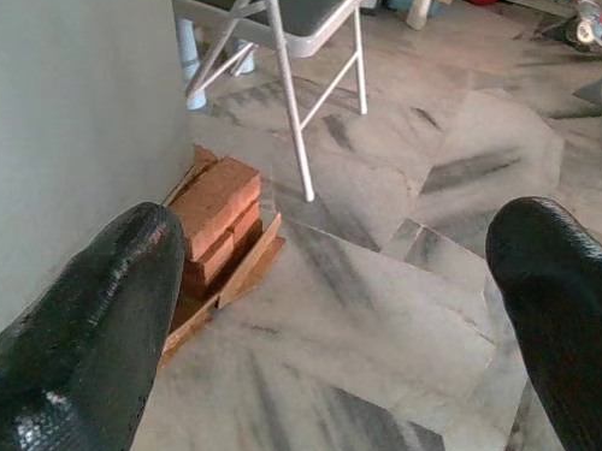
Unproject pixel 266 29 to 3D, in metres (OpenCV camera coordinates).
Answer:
(-0.062, -0.358, 0.874)

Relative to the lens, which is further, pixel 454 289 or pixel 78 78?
pixel 454 289

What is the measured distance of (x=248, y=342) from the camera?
2.971ft

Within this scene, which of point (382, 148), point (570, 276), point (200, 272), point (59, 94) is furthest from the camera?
point (382, 148)

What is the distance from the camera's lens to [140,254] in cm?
8.1

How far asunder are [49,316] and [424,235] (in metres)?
1.08

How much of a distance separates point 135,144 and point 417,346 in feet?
2.02

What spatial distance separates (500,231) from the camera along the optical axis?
0.326ft

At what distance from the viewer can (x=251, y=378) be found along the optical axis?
0.86 meters

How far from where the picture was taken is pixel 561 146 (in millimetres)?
1353

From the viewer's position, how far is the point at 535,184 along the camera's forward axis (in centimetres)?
124.0

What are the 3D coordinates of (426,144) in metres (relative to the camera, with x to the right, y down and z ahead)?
(0.344, -0.220, 1.310)

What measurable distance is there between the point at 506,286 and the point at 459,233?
1.06 metres

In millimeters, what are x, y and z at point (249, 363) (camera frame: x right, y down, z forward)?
(-91, 248, 880)

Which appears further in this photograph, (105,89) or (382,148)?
(382,148)

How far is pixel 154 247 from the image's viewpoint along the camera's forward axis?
0.09 metres

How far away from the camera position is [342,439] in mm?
813

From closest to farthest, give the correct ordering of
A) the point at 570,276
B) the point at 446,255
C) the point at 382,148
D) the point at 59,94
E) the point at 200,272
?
the point at 570,276, the point at 59,94, the point at 200,272, the point at 446,255, the point at 382,148

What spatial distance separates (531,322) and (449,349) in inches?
35.28

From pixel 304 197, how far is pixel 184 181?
354mm

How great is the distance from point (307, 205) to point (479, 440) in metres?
0.59

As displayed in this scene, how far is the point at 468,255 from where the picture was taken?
1069mm

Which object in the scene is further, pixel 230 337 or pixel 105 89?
pixel 230 337
